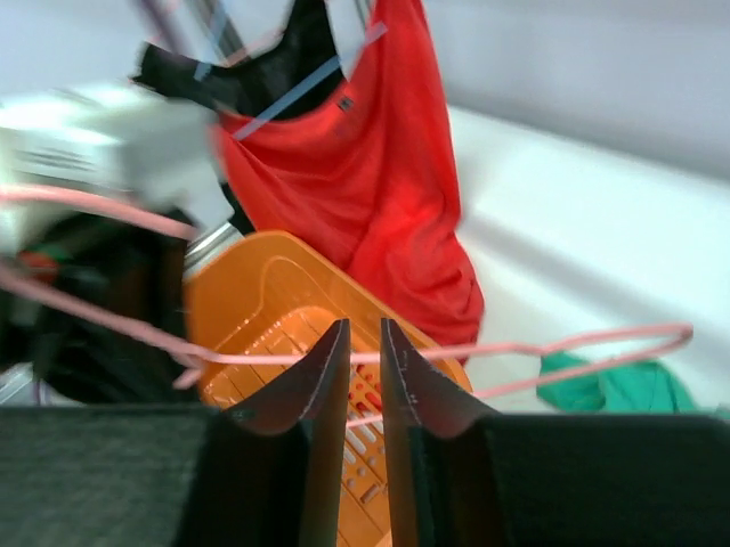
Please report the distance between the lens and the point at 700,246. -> Estimated at 21 inches.
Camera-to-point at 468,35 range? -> About 30 inches from the camera.
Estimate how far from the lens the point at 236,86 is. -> Maybe 24 inches.
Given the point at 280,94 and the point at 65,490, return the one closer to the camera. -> Going with the point at 65,490.
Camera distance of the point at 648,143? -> The point at 648,143 sits about 25 inches away.
